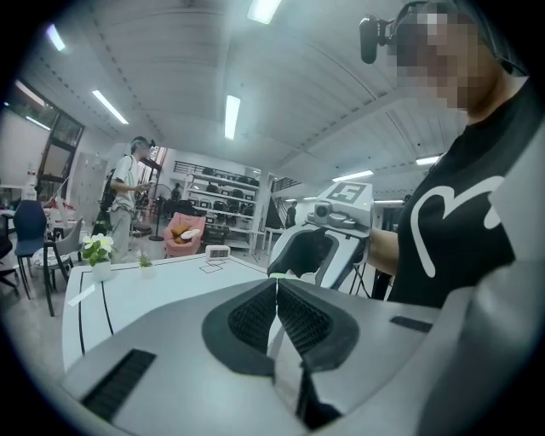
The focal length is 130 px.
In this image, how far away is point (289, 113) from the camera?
1.894 m

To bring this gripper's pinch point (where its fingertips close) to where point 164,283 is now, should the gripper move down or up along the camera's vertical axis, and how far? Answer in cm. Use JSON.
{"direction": "down", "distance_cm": 18.2}

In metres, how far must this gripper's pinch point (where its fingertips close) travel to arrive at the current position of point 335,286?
0.058

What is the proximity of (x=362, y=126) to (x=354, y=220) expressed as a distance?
8.612ft

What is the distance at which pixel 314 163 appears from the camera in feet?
11.291

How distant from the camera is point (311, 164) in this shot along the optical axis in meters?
3.523

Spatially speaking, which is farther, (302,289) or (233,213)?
(233,213)

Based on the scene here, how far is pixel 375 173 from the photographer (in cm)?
306.1

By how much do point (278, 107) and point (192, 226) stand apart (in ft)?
8.614

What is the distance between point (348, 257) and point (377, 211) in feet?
20.887

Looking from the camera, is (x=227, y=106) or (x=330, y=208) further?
(x=227, y=106)

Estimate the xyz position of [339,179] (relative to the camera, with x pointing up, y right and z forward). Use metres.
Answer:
(1.084, 1.830, 3.350)

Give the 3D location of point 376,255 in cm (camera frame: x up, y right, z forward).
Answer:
(-8.2, 22.1, 23.0)

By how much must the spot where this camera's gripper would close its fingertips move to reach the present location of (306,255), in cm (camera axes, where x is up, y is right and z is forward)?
(-0.8, 4.4, 8.8)

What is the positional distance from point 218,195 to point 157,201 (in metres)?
1.938

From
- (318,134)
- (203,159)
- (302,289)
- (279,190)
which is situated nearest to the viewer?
(302,289)

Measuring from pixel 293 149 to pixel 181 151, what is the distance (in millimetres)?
3647

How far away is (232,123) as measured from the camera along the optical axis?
6.121 ft

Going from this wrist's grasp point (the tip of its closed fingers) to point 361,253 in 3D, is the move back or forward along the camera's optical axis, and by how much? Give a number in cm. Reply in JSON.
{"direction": "forward", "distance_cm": 5.3}

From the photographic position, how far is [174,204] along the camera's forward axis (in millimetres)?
2671

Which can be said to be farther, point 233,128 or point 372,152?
point 372,152

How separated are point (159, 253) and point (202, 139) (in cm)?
296.0

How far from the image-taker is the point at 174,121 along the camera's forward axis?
209.7 centimetres

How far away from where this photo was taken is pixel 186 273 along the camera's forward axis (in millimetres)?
462

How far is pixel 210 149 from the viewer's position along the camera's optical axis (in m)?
3.388

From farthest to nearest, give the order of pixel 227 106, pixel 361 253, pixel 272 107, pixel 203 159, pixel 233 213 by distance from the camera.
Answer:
pixel 203 159 → pixel 233 213 → pixel 272 107 → pixel 227 106 → pixel 361 253

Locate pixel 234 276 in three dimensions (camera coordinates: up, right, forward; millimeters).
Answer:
(-275, -187, 555)
